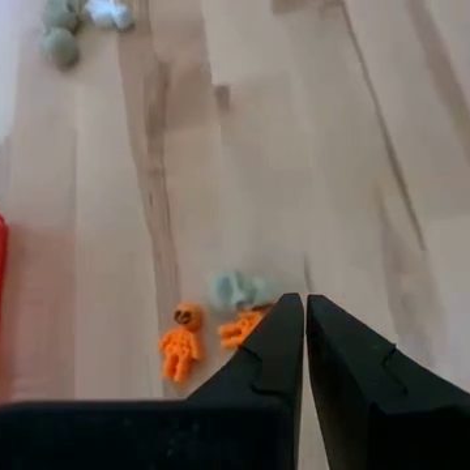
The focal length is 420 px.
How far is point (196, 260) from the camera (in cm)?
21.2
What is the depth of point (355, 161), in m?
0.217
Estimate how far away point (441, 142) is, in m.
0.212
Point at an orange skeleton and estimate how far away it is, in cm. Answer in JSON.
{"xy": [179, 341], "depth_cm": 18.9}
